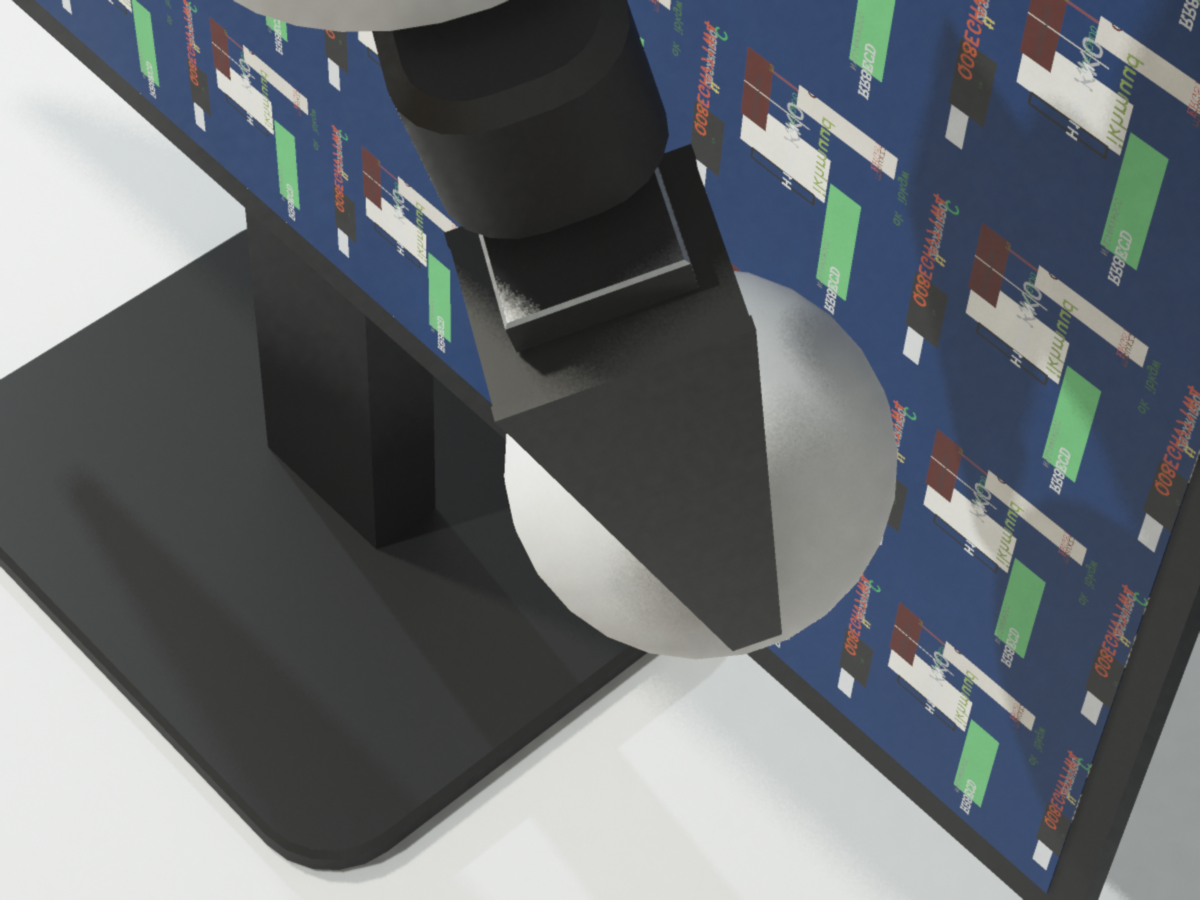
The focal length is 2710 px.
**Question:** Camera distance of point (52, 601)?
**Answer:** about 85 centimeters

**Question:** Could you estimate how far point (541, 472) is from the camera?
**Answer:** about 44 centimeters

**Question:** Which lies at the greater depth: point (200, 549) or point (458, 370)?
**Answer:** point (200, 549)

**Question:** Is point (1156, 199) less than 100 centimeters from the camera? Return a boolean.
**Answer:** true

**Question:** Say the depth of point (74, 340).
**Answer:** about 91 centimeters

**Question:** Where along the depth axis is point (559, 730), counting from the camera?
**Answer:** about 84 centimeters

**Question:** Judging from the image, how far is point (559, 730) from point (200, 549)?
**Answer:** about 13 centimeters

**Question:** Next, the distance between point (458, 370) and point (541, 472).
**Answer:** about 28 centimeters

